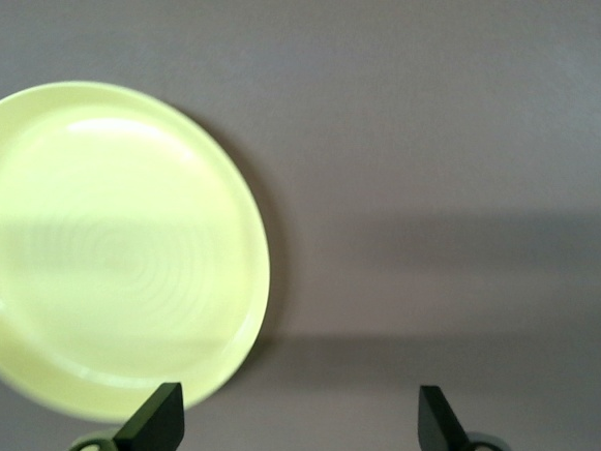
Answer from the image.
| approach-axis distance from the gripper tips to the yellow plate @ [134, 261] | 70 mm. |
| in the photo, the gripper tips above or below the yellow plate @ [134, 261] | Below. |
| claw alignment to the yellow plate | Left by 101 mm and up by 46 mm. |
